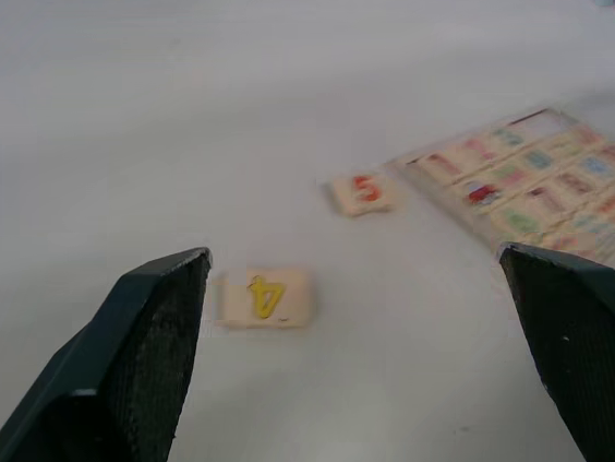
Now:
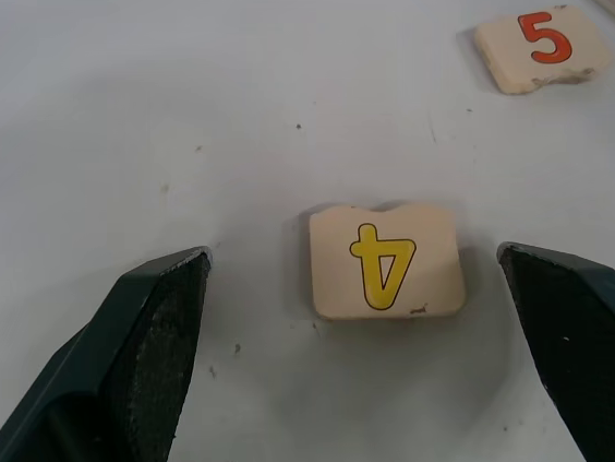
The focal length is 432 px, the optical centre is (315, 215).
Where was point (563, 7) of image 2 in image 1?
[377, 173]
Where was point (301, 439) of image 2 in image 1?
[212, 391]
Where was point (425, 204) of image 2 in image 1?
[293, 268]
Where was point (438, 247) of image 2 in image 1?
[298, 288]
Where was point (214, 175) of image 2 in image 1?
[167, 250]
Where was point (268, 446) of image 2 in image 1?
[191, 394]
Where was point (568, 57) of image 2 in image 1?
[378, 198]
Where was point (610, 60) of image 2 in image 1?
[400, 202]
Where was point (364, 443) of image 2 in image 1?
[250, 393]
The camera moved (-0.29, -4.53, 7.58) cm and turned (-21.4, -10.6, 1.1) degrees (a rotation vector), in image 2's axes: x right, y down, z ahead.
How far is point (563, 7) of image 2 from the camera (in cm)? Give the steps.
In image 1: (377, 173)
Lens distortion: small
Without the rotation = (377, 173) rotated by (21.4, 10.6, -1.1) degrees = (473, -14)
Disparity in x = 473 - 563 = -90 px
Pixels from centre = 473 - 315 = 158 px
Depth = (focal length * move right - pixels from centre * move ahead) / disparity = (432 * (-0.29) - 158 * 7.58) / (-90) = (-125.28 - 1197.64) / (-90) = -1322.92 / (-90) = 14.7 cm
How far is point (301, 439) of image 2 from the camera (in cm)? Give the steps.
In image 1: (212, 391)
Lens distortion: small
Without the rotation = (212, 391) rotated by (21.4, 10.6, -1.1) degrees = (301, 219)
Disparity in y = 219 - 439 = -220 px
Pixels from centre = 219 - 215 = 4 px
Depth = (focal length * move down - pixels from centre * move ahead) / disparity = (432 * (-4.53) - 4 * 7.58) / (-220) = (-1956.96 - 30.32) / (-220) = -1987.28 / (-220) = 9.0 cm
